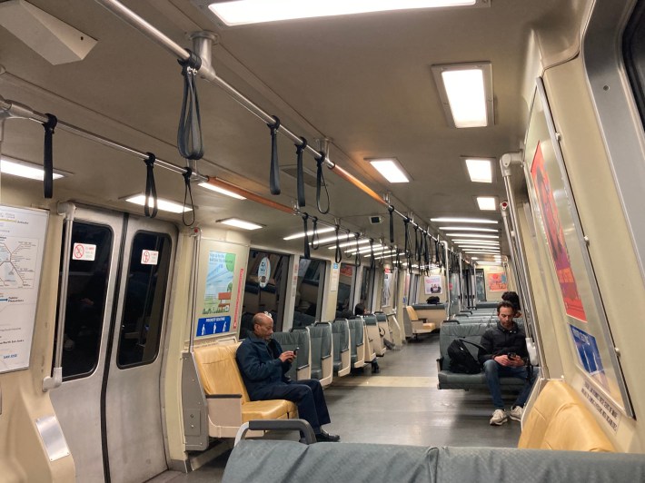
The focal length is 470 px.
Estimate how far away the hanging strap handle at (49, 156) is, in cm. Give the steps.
Endpoints: (50, 113), (45, 198)
Physical size ≈ 39.3 cm
Size in pixels = √((50 - 45)² + (198 - 113)²) = 85 px
Distance = focal length · physical size / size in pixels = 470 · 39.3 / 85 = 217.3 cm
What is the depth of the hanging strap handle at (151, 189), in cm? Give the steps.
Endpoints: (148, 152), (150, 217)
Physical size ≈ 38.2 cm
Size in pixels = √((150 - 148)² + (217 - 152)²) = 65 px
Distance = focal length · physical size / size in pixels = 470 · 38.2 / 65 = 276.2 cm
